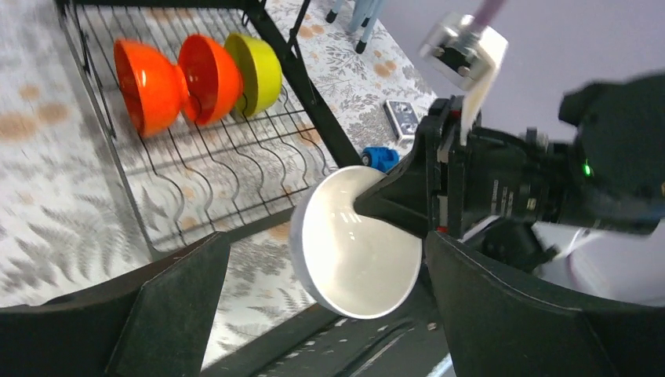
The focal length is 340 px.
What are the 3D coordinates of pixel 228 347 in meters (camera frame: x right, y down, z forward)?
(-0.114, 0.167, 0.362)

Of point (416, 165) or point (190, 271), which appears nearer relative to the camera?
point (190, 271)

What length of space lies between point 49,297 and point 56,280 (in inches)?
0.62

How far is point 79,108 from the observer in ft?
1.381

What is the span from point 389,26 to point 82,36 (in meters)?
0.633

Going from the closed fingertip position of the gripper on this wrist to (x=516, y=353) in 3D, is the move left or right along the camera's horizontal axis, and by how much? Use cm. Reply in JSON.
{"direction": "right", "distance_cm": 4.4}

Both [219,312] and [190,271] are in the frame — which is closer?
[190,271]

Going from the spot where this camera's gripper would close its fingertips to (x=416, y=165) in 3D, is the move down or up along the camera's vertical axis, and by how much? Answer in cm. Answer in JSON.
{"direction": "up", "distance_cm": 3.8}

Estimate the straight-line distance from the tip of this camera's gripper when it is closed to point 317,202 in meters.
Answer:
0.132

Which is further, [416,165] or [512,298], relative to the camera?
[416,165]

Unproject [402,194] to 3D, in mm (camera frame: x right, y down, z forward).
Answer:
(55, 2, 269)

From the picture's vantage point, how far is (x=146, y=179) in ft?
1.352

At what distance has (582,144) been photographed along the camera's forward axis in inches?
5.70

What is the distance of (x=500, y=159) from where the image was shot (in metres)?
0.218

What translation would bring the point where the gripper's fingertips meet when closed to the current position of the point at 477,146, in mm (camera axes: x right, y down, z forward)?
(98, -49, 74)

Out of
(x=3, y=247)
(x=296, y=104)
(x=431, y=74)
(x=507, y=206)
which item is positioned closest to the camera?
(x=507, y=206)

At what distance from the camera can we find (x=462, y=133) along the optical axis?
0.216 meters

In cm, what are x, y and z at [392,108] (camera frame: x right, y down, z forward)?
(11.2, -16.0, 64.8)

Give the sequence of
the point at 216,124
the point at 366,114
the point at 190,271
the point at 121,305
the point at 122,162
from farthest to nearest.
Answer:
the point at 366,114, the point at 216,124, the point at 122,162, the point at 190,271, the point at 121,305

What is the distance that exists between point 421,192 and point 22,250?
0.387 meters

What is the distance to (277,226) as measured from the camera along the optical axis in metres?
0.453

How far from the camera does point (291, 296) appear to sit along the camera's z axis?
0.416m

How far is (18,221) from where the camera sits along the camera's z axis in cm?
34.0

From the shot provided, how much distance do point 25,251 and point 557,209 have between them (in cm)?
46.5

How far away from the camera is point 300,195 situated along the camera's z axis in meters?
0.493

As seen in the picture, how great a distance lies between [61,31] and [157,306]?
565 mm

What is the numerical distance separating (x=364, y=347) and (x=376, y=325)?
33mm
